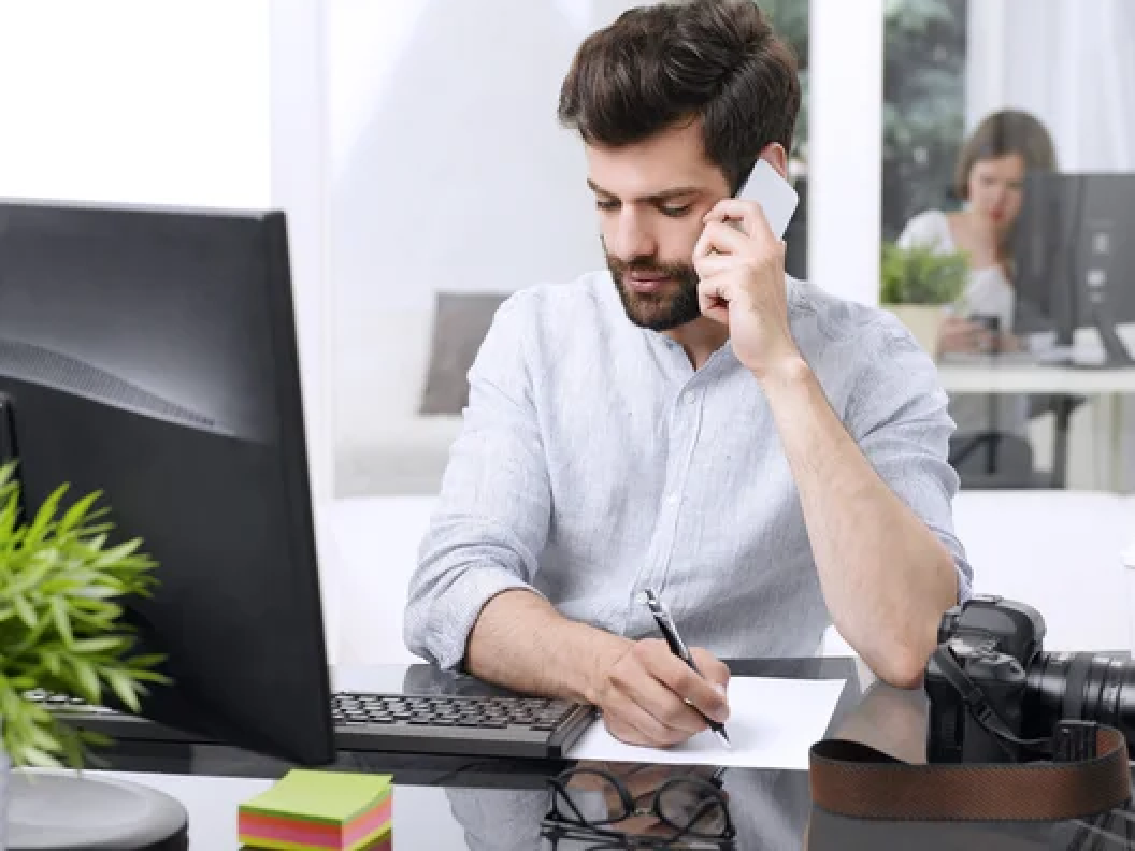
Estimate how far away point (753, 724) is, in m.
2.40
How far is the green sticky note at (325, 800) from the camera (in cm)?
212.3
